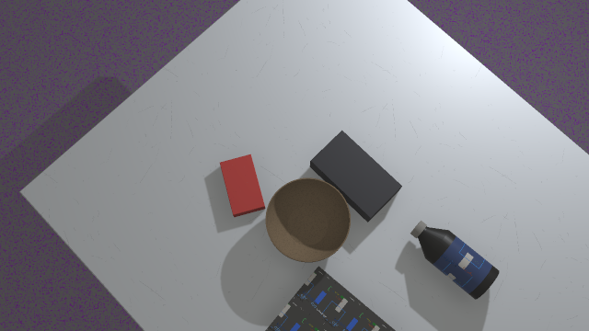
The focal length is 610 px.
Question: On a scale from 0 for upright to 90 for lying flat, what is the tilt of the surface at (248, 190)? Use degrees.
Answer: 90

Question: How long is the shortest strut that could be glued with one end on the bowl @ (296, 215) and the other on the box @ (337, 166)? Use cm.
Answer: 1.0

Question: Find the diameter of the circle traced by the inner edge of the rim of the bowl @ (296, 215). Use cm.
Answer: 14.0

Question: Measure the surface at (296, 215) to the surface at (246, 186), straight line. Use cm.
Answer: 10.5

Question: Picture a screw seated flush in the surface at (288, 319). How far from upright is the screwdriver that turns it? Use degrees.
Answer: 0

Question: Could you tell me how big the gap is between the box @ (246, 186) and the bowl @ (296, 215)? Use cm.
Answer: 1.8

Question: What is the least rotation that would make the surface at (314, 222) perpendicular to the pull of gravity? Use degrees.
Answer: 0

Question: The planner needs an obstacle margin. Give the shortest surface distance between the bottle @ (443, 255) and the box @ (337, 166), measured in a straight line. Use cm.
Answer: 6.4

